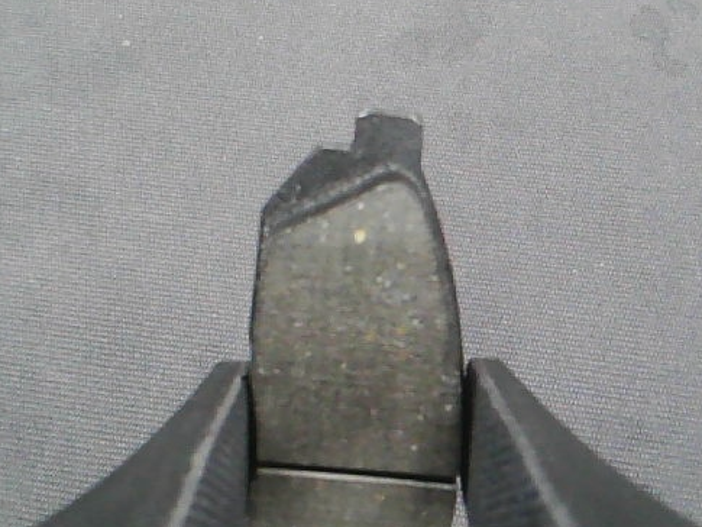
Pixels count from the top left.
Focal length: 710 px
In this picture, how far from the camera is pixel column 392, row 519? Round it.
5 inches

Quick one: depth of pixel column 113, row 238? Round it.
13 inches

Pixel column 146, row 508 or pixel column 529, row 28: which one is nearer the camera?
pixel column 146, row 508

What's the camera depth reading for pixel column 511, row 267? Round it.
13 inches

What is the distance between the camera and pixel column 10, row 199? Round it.
14 inches

Checking: how far is pixel column 187, row 343 from my camera right now? Round it.
12 inches

how far between pixel column 392, row 519 and pixel column 511, row 267
Round it.
9 inches

